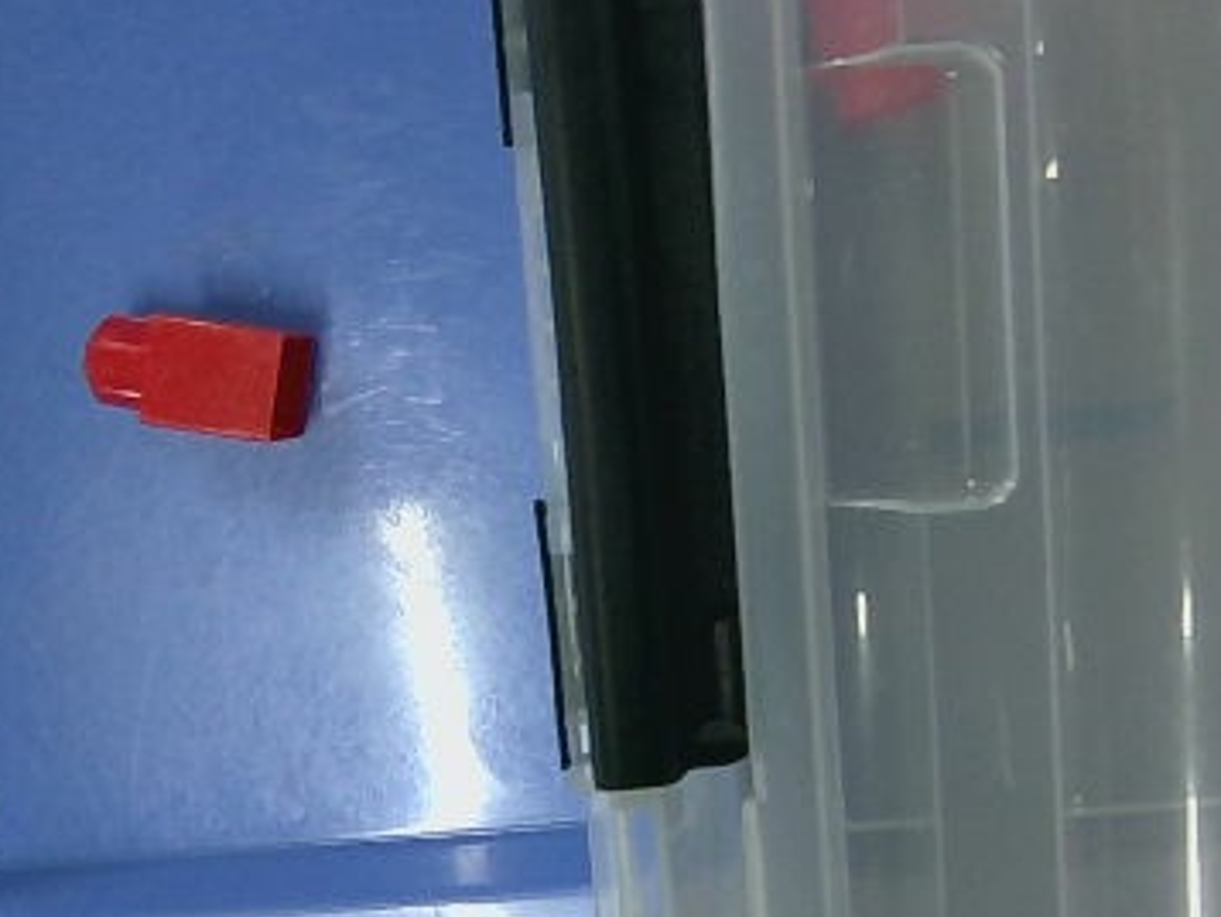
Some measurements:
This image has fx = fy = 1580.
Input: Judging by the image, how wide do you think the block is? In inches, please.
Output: I'd put it at 1.3 inches.
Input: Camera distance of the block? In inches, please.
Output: Estimated at 17.1 inches.
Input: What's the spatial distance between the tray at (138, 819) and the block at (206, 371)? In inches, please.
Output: Around 5.6 inches.
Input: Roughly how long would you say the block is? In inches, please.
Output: Approximately 2.4 inches.
